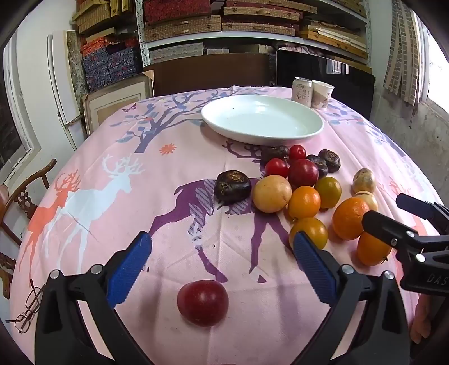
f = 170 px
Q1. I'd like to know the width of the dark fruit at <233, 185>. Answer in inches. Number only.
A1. 1.7

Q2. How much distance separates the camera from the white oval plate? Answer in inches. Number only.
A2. 14.3

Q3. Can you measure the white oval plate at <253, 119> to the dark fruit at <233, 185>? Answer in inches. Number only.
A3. 9.1

